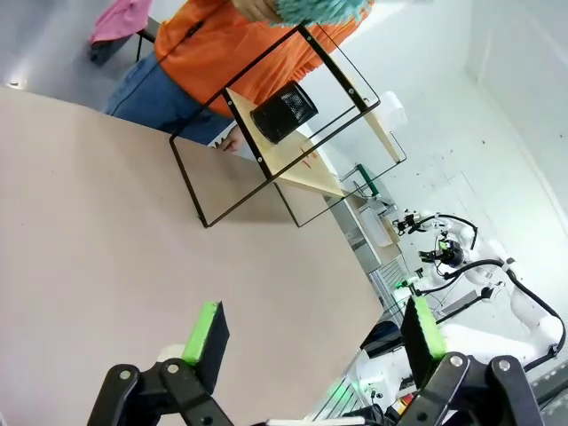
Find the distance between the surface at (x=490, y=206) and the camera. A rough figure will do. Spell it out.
One hundred twenty-five inches.
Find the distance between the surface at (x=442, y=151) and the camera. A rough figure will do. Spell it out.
One hundred thirty-six inches.
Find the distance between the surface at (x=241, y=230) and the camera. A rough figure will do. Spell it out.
Twenty-six inches.
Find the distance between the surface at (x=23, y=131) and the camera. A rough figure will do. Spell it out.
Twelve inches.
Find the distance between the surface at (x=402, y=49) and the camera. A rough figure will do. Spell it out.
Ninety-eight inches.
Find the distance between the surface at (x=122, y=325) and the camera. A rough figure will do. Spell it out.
Thirteen inches.
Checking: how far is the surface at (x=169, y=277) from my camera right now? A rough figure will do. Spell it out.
Seventeen inches.
